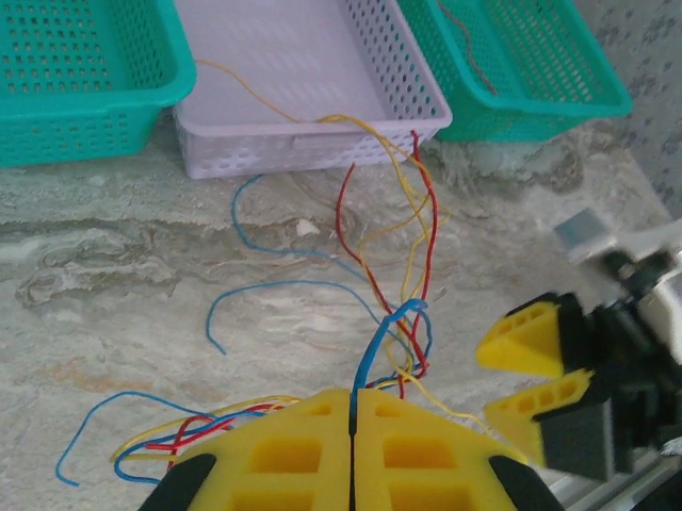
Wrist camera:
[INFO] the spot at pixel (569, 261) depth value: 50.6 centimeters
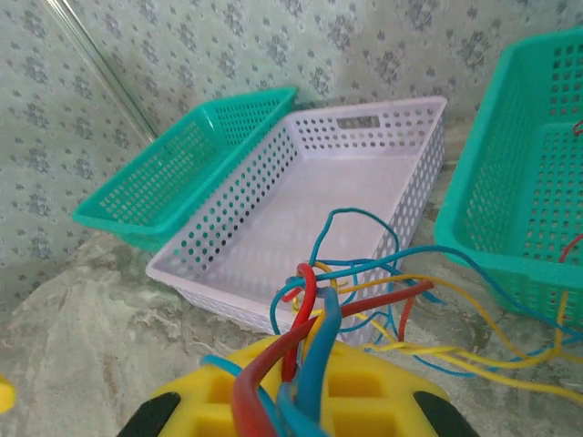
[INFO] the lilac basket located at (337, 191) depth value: 50.6 centimeters
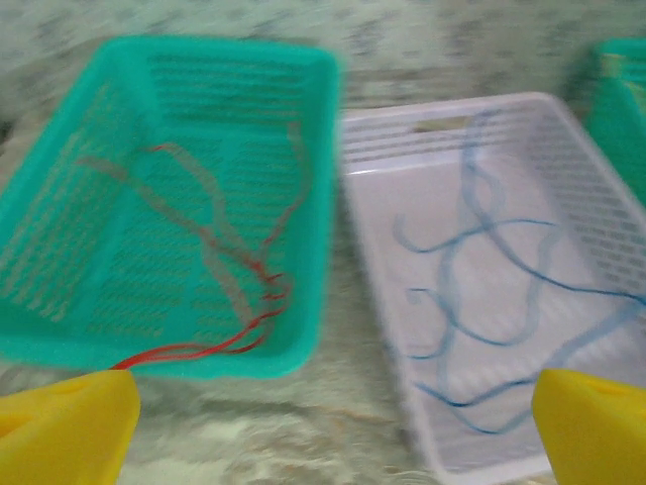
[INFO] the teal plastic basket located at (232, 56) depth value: 43.2 centimeters
